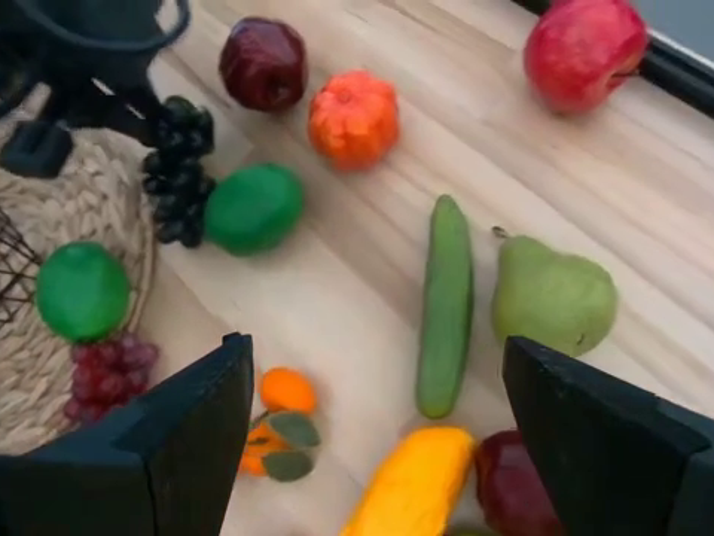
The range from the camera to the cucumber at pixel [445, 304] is 35cm.
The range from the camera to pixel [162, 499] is 6cm.
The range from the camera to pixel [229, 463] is 9cm.
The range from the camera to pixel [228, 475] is 9cm.
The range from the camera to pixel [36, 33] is 27cm.
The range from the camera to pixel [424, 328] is 35cm.
